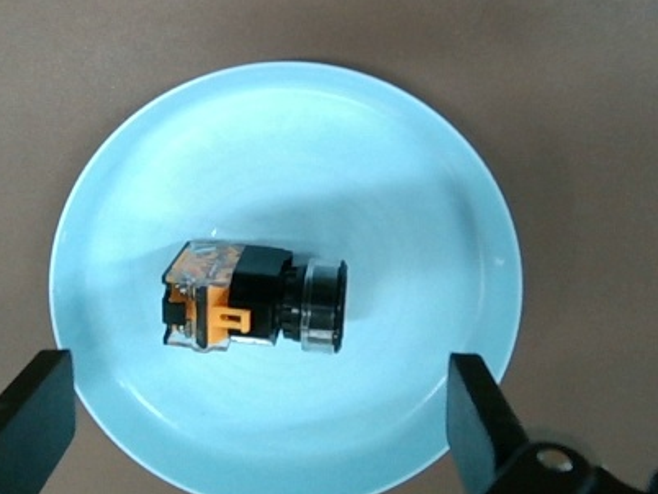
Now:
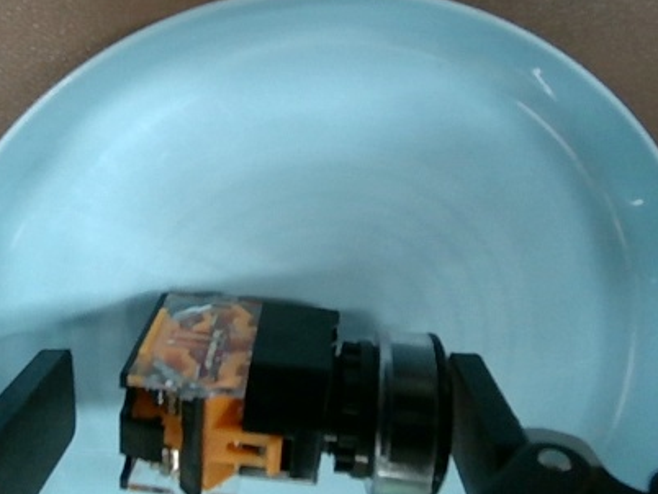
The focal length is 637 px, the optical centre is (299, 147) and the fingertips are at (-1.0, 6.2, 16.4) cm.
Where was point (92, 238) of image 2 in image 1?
[147, 208]
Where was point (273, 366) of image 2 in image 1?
[246, 273]
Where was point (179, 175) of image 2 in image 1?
[196, 171]
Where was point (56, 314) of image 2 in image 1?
[125, 254]
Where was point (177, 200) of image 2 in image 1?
[195, 185]
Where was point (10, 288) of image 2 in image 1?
[99, 239]
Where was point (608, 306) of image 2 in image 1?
[465, 250]
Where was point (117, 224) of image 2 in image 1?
[161, 200]
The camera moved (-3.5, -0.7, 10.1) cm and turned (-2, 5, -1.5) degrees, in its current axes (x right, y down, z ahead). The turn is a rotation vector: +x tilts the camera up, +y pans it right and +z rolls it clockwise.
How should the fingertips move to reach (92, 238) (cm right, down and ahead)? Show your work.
Same point in image 1: (147, 208)
Lens distortion: small
Without the rotation = (147, 208) rotated by (2, -5, 1.5) degrees = (86, 182)
Parallax in y = 182 - 238 = -56 px
Pixels from centre = 182 - 147 = 35 px
Depth = (focal length * move down - pixels from centre * move ahead) / parallax = (637 * (-0.7) - 35 * 10.1) / (-56) = (-445.9 - 353.5) / (-56) = -799.4 / (-56) = 14.3 cm
Right of the camera = (x - centre x) * depth / focal length = (92 - 299) * 14.3 / 637 = -4.6 cm
Down from the camera = (y - centre y) * depth / focal length = (238 - 147) * 14.3 / 637 = 2.0 cm
Offset = (right, down, depth) - fingertips = (-4.6, 2.0, 14.3) - (-1.0, 6.2, 16.4) = (-3.6, -4.2, -2.1) cm
Between the fingers? no
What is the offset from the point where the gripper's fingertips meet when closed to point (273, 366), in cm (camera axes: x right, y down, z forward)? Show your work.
Same point in image 1: (246, 273)
Lens distortion: small
Without the rotation = (246, 273) rotated by (2, -5, 1.5) degrees = (187, 249)
Parallax in y = 249 - 366 = -117 px
Pixels from centre = 249 - 147 = 102 px
Depth = (focal length * move down - pixels from centre * move ahead) / parallax = (637 * (-0.7) - 102 * 10.1) / (-117) = (-445.9 - 1030.2) / (-117) = -1476.1 / (-117) = 12.6 cm
Right of the camera = (x - centre x) * depth / focal length = (273 - 299) * 12.6 / 637 = -0.5 cm
Down from the camera = (y - centre y) * depth / focal length = (366 - 147) * 12.6 / 637 = 4.3 cm
Offset = (right, down, depth) - fingertips = (-0.5, 4.3, 12.6) - (-1.0, 6.2, 16.4) = (0.5, -1.9, -3.8) cm
Between the fingers? no
